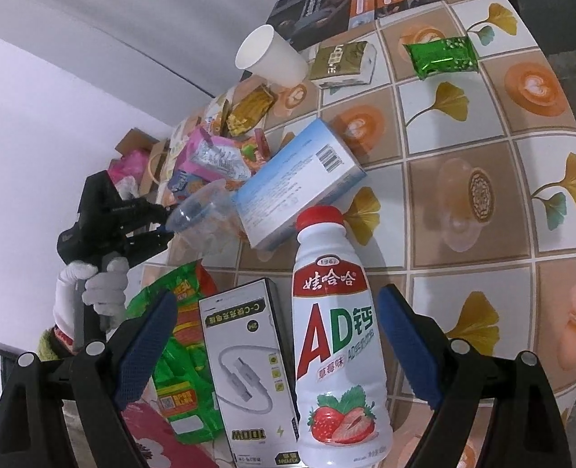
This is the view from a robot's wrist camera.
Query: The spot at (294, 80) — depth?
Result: 0.344 m
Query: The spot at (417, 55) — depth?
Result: 0.214 m
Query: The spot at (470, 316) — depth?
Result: 0.155 m
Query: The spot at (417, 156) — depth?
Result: 0.216 m
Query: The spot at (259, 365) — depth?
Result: 0.219 m
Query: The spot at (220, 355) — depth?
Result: 0.235 m
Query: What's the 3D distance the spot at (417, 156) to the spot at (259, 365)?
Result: 0.224 m
